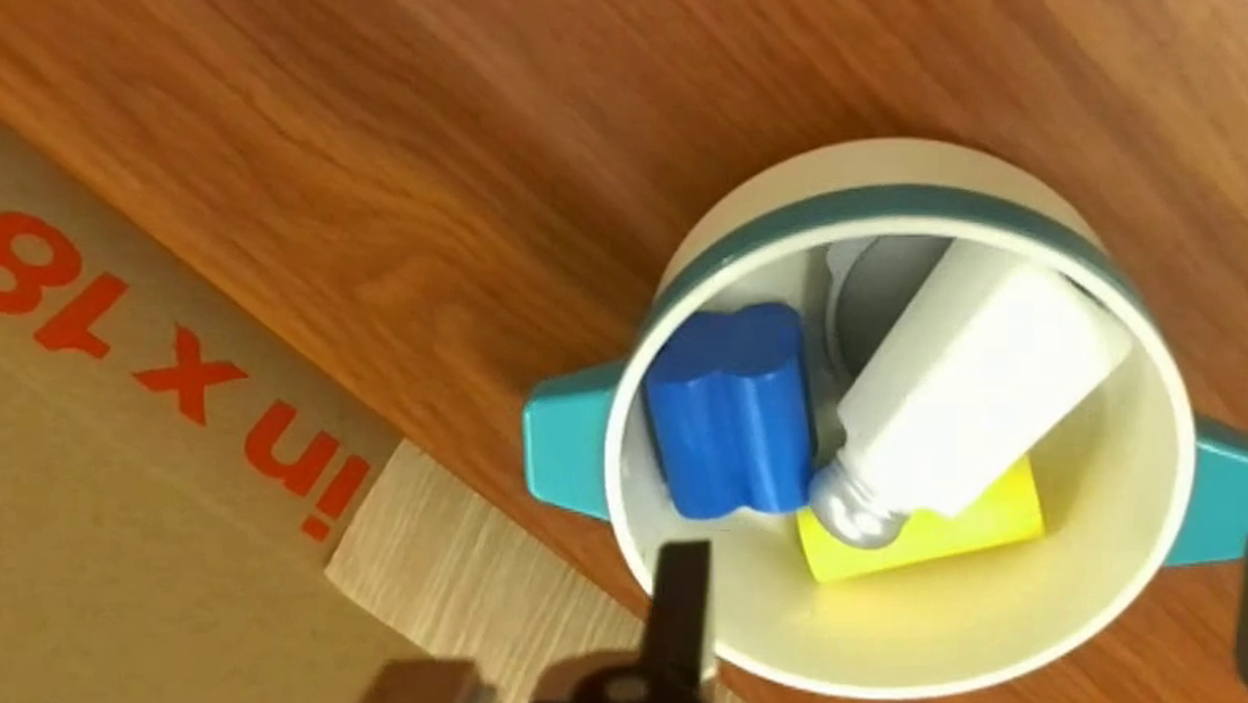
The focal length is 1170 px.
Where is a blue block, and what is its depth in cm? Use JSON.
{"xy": [725, 377], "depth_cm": 26.8}
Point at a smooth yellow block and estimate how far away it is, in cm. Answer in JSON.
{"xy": [1002, 520], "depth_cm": 29.2}
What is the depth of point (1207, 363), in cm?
29.9
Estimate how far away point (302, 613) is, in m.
0.311
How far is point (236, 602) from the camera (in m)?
0.300
